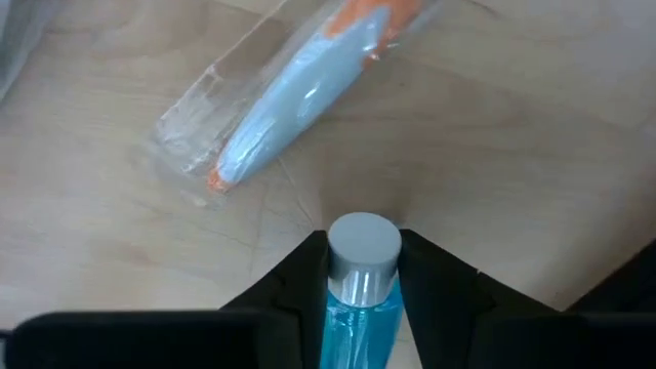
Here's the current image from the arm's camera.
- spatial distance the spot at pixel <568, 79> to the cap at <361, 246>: 7.2 centimetres
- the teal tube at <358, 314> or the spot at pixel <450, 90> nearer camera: the spot at pixel <450, 90>
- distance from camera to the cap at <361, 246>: 9.8 centimetres
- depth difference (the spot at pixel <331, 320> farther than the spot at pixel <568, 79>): 2.9 centimetres
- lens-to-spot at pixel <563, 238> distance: 12.3 centimetres
